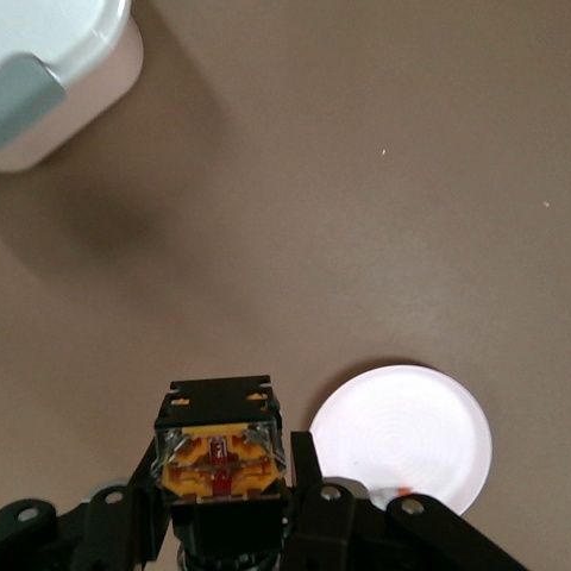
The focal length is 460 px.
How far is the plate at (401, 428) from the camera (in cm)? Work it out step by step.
Physical size ≈ 18.2 cm
Edges: (310, 431), (491, 443)
Size in the image = sqrt((491 - 310)^2 + (443 - 431)^2) = 181 px
Distance = focal length * physical size / size in the image = 460 * 18.2 / 181 = 46.3 cm
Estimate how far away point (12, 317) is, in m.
0.470
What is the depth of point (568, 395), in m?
0.469
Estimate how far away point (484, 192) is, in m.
0.447
